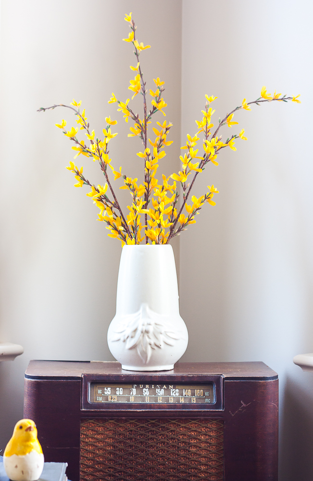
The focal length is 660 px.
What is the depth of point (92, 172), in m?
1.312
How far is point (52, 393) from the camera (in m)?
1.017
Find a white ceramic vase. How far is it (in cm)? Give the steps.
Location: (147, 310)
Opposite edges: (147, 244), (148, 370)
Apparent size = sqrt((148 - 147)^2 + (370 - 244)^2) = 126 px
Physical size: about 20.5 cm
Depth = focal length * physical size / apparent size = 660 * 20.5 / 126 = 107.4 cm
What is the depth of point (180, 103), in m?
1.410
